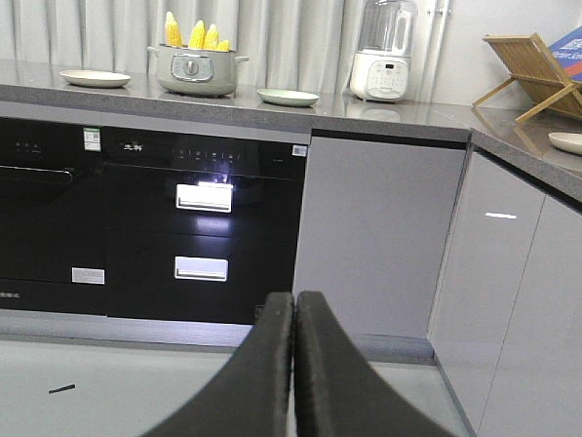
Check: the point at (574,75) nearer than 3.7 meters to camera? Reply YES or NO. YES
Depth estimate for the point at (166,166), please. 1.4 meters
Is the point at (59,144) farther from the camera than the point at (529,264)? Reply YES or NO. YES
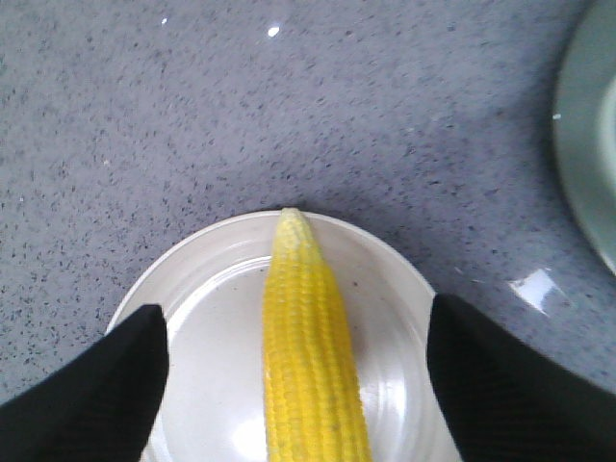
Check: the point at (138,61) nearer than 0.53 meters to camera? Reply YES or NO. YES
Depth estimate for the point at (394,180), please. 0.3 meters
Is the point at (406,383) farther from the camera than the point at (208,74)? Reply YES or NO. NO
